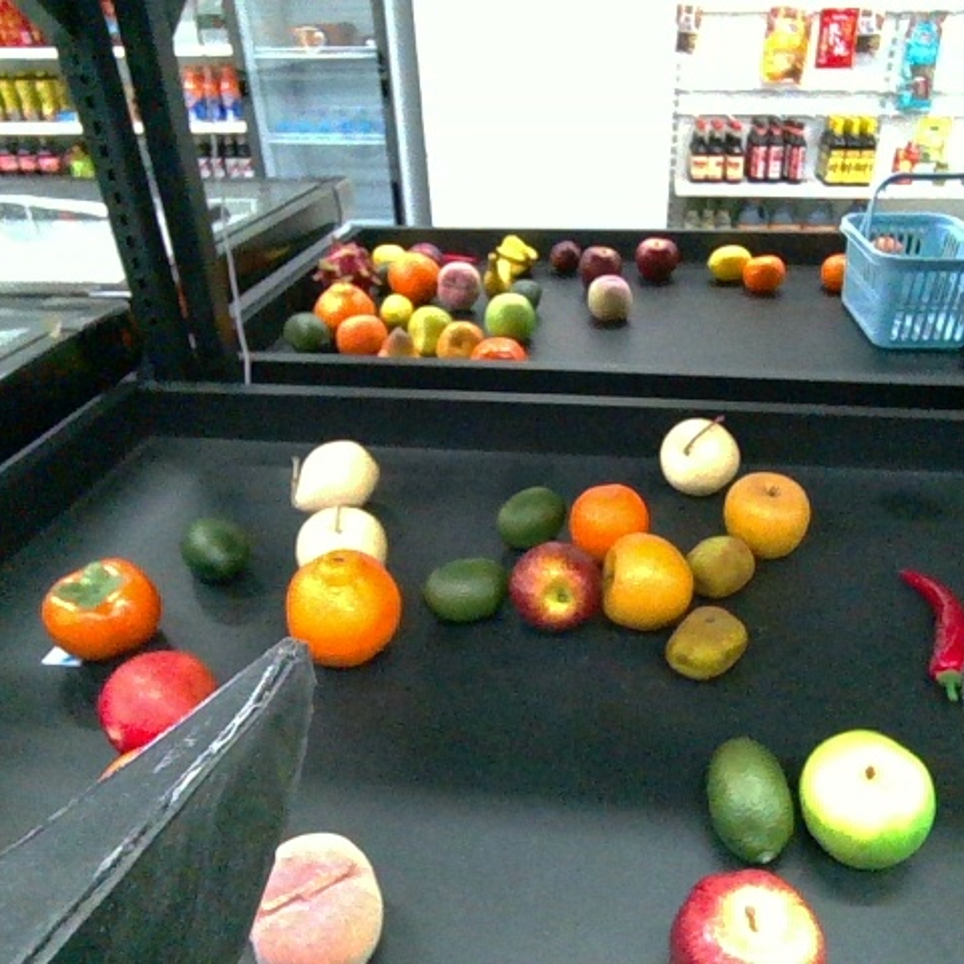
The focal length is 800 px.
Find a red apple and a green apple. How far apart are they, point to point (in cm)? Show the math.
Red apple: pixel (557, 587), depth ~ 71.0 cm
Green apple: pixel (866, 798), depth ~ 51.1 cm
Difference across the image ~ 23.0 cm
Depth difference = 71.0 - 51.1 = 19.9 cm
Distance = sqrt(difference across the image**2 + depth difference**2) = sqrt(23.0**2 + 19.9**2) = 30.4 cm
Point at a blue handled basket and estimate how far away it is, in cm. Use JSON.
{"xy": [920, 272], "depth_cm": 135.4}
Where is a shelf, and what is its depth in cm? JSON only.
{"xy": [527, 774], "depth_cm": 59.9}
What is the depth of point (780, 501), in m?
0.826
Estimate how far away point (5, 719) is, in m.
0.645
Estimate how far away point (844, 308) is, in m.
1.619
